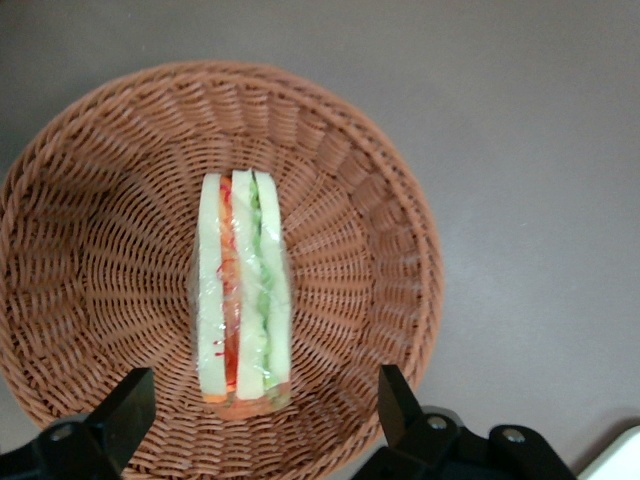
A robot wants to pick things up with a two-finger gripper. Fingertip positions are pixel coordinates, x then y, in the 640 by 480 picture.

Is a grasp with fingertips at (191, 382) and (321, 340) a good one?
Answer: Yes

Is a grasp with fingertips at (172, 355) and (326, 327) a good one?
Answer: Yes

